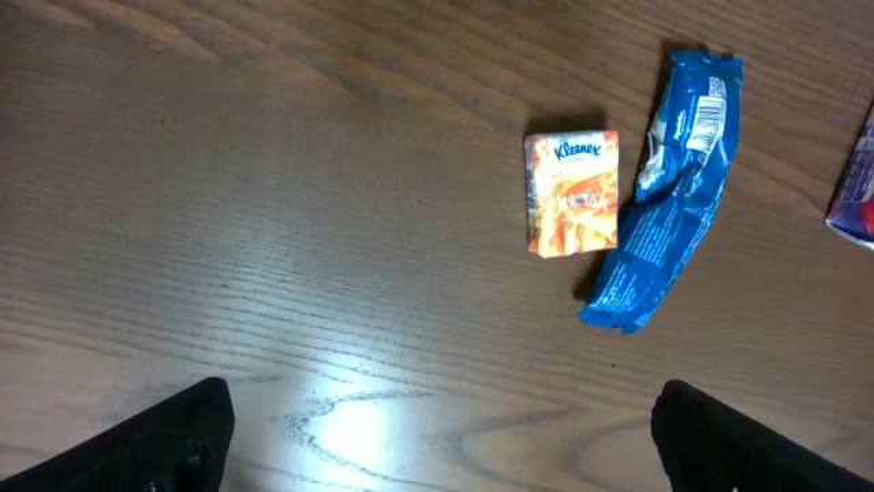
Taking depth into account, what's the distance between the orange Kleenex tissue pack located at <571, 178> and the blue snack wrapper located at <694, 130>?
8.4 cm.
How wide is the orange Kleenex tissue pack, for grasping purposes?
5.5 cm.
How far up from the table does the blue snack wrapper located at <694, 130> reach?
3.7 cm.
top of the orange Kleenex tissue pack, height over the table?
3.2 cm.
